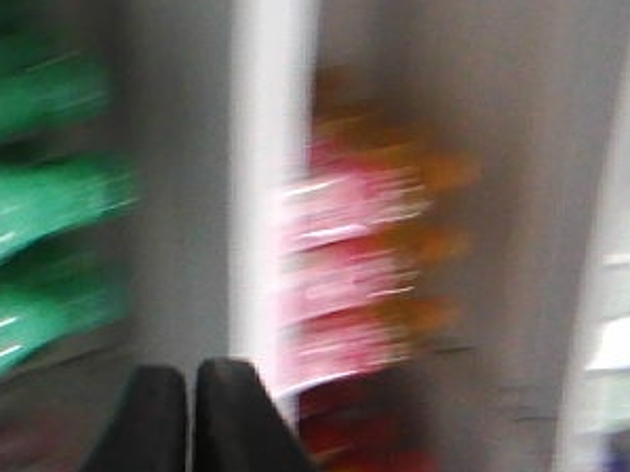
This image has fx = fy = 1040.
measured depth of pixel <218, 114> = 552 mm
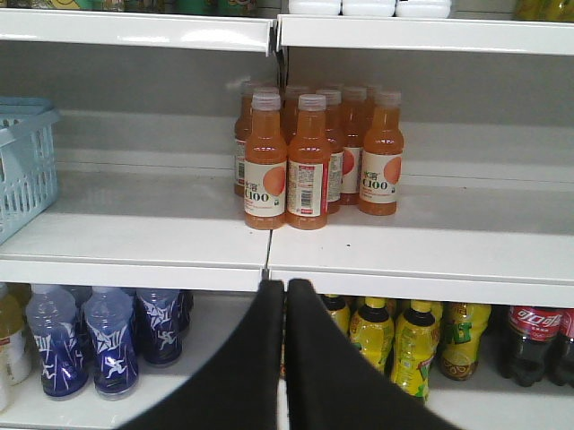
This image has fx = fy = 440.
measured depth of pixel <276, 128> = 625 mm
